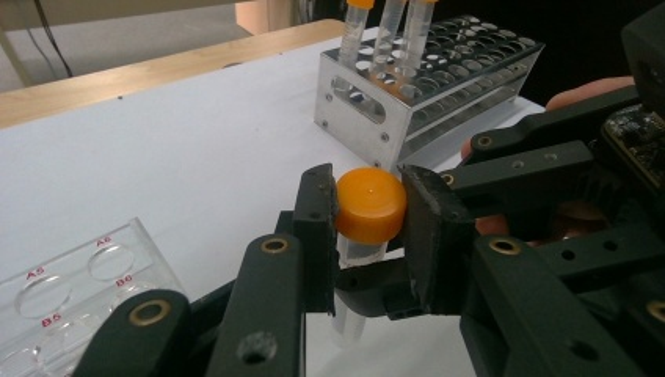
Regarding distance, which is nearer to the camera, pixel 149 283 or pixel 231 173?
pixel 149 283

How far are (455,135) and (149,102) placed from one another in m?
0.311

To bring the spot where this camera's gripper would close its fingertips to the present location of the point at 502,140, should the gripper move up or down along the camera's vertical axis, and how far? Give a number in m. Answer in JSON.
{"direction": "up", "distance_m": 0.020}

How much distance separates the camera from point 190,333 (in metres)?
0.060

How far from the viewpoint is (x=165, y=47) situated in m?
1.857

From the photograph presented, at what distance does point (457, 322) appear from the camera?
0.215 meters

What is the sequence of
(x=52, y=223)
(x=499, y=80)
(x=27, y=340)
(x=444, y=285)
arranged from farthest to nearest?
(x=499, y=80) → (x=52, y=223) → (x=27, y=340) → (x=444, y=285)

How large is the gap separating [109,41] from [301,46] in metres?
1.859

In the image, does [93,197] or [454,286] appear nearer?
[454,286]

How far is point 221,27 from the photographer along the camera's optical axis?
2.129m

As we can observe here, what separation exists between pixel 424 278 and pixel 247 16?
2.344 metres

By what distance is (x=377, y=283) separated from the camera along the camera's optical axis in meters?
0.104

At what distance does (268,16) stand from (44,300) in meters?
1.978

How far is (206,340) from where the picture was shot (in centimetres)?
6.3

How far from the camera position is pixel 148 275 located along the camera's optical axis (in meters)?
0.139

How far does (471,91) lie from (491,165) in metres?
0.218

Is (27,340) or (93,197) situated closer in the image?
(27,340)

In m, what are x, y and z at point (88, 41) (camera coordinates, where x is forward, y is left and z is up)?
(1.811, 1.306, 0.787)

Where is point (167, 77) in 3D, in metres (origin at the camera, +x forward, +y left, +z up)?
(0.412, 0.201, 0.134)

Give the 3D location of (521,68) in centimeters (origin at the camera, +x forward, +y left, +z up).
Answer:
(36.8, -20.6, 13.1)

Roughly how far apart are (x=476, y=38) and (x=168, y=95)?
0.329 meters

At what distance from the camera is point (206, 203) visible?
10.15 inches

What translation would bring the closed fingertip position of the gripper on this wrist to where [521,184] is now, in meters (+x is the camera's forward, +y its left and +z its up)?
(0.009, -0.057, 0.003)

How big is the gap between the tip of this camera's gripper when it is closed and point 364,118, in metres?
0.186

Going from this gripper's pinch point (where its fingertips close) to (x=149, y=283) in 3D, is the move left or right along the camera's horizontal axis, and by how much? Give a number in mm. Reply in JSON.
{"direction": "left", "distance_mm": 83}

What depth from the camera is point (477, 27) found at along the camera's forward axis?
38.8 cm

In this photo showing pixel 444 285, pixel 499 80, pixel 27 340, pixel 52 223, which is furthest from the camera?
pixel 499 80
